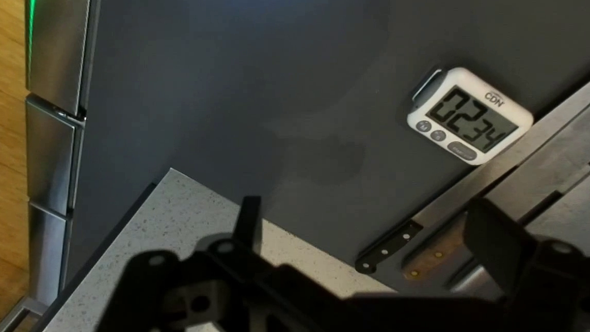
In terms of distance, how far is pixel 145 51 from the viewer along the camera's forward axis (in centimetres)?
37.1

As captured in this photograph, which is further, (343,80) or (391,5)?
(343,80)

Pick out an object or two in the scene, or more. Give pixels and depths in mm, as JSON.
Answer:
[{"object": "knives", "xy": [391, 245], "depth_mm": 428}, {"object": "timer", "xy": [475, 117], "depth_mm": 301}, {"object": "dark panel", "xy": [268, 85], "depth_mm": 358}]

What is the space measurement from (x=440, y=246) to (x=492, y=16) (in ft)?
0.775

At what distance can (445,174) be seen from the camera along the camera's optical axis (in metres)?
0.367

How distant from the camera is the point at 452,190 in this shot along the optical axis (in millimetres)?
370

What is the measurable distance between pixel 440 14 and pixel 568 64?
10.3 cm

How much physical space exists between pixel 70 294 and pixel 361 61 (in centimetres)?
32.2

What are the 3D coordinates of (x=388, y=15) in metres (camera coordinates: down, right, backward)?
(-0.117, 0.073, -0.296)

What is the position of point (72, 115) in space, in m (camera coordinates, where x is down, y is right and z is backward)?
(-0.063, -0.281, -0.475)

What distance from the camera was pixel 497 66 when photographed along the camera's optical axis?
0.980 feet

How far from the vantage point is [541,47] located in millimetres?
284

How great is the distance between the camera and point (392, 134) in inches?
14.04

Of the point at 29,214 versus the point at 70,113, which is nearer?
the point at 70,113

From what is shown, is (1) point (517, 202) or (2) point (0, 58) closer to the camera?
(1) point (517, 202)

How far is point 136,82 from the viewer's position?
1.302 feet

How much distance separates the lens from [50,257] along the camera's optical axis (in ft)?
2.432

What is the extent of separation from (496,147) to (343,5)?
0.558ft
